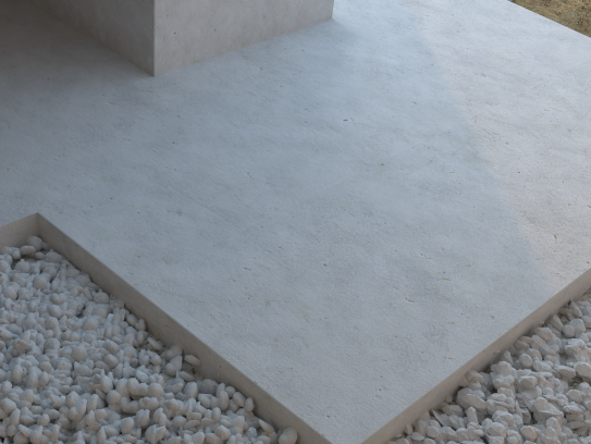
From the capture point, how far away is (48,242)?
111 inches

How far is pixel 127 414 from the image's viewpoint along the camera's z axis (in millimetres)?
2343

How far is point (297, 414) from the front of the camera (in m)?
2.24

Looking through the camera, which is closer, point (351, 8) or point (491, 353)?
point (491, 353)

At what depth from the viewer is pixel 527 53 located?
13.2 feet

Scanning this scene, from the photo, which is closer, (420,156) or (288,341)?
(288,341)

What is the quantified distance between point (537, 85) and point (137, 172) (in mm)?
1682

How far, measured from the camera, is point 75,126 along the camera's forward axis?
318 cm

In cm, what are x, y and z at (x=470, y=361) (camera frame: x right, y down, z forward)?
(46, 36, 246)

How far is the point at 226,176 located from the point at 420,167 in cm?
65

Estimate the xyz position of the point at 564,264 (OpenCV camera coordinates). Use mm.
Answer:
(804, 128, 2832)

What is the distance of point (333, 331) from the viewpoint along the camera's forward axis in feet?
8.17

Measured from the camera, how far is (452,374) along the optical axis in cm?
241

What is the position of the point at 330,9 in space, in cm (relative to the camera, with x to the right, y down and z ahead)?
(15, -87, 405)

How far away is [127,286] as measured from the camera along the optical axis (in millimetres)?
2577

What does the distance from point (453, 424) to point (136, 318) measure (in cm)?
89

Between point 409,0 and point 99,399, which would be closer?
point 99,399

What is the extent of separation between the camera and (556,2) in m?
4.49

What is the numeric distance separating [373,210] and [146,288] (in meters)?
0.78

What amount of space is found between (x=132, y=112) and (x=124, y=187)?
1.47 feet

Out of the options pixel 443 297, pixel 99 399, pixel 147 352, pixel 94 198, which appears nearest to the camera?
pixel 99 399

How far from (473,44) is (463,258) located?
151 cm

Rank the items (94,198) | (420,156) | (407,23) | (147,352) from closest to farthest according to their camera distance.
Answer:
(147,352)
(94,198)
(420,156)
(407,23)
